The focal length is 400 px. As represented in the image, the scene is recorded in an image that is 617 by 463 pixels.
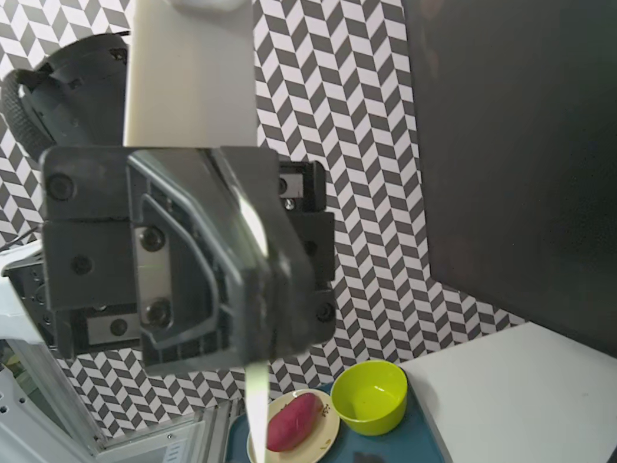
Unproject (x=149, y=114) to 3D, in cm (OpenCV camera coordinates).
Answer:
(-4.9, -3.4, 11.8)

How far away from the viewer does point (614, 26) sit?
0.27m

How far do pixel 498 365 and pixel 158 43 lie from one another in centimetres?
61.5

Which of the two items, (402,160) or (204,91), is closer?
(204,91)

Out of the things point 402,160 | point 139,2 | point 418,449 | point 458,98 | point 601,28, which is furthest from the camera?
point 402,160

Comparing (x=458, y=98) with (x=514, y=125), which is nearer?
(x=514, y=125)

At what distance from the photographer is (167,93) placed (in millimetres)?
121

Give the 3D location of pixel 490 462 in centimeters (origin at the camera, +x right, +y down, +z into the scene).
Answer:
(20.3, 24.6, 47.0)

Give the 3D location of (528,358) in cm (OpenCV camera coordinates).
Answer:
(30.4, 16.7, 59.2)

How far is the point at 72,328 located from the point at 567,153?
331 millimetres

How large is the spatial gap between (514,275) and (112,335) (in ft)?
1.14

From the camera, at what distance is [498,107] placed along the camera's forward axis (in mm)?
347

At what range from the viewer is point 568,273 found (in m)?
0.33

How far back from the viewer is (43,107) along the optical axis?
0.18 meters

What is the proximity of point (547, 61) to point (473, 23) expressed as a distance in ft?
0.23

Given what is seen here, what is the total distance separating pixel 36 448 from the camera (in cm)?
35.6

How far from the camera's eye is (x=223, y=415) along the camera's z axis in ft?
2.13

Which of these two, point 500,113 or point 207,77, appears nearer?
point 207,77

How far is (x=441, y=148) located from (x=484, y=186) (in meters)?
0.06

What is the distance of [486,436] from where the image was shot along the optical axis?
49.9 cm

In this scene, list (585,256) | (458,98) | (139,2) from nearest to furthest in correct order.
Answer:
(139,2), (585,256), (458,98)

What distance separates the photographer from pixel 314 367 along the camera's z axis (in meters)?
0.68

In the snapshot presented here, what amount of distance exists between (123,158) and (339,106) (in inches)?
18.22
